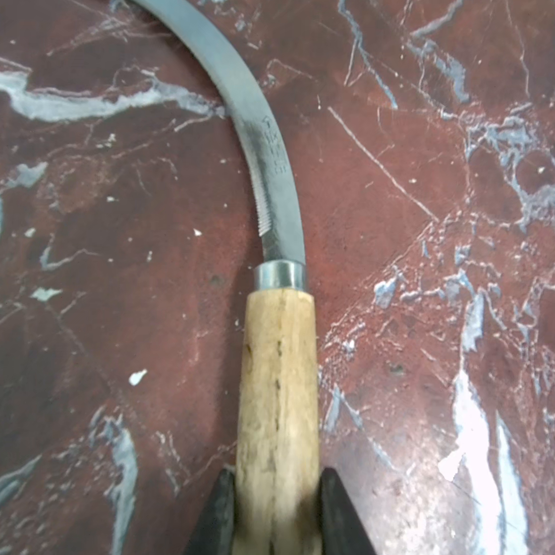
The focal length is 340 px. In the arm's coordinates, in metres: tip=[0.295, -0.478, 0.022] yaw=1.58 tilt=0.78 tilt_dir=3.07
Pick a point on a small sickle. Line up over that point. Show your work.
Small sickle: at (278, 354)
Going straight down, the gripper lands at: (277, 481)
Gap right in the image: about -0.001 m
Gap up in the image: about 0.031 m
Image right, in the arm's axes = (cos(yaw), sin(yaw)) = (cos(1.58), sin(1.58)) = (-0.009, 1.000)
Image up, in the arm's axes = (-sin(yaw), cos(yaw)) = (-1.000, -0.009)
Move = gap right * image right + gap up * image up = -0.001 * (-0.009, 1.000) + 0.031 * (-1.000, -0.009) = (-0.031, -0.001) m
New position = tip + move = (0.295, -0.478) + (-0.031, -0.001) = (0.264, -0.479) m
Length of the move = sqrt((-0.031)^2 + (-0.001)^2) = 0.031 m
Already lined up (within 0.02 m)? 0.031 >= 0.02, so no
